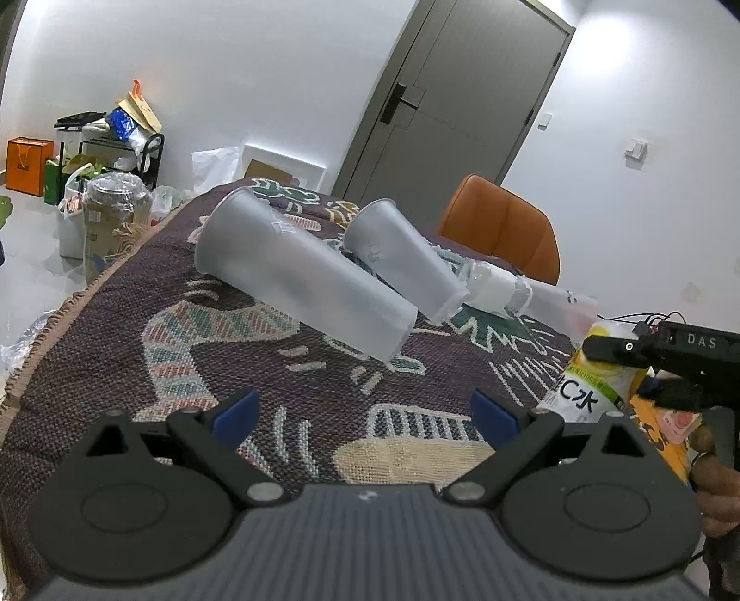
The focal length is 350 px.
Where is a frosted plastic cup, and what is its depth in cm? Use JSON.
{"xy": [253, 249], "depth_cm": 25.5}
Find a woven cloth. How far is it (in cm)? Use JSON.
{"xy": [157, 336], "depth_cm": 20.8}
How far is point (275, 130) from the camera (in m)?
1.516
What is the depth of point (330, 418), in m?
0.221
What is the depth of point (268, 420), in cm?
19.5
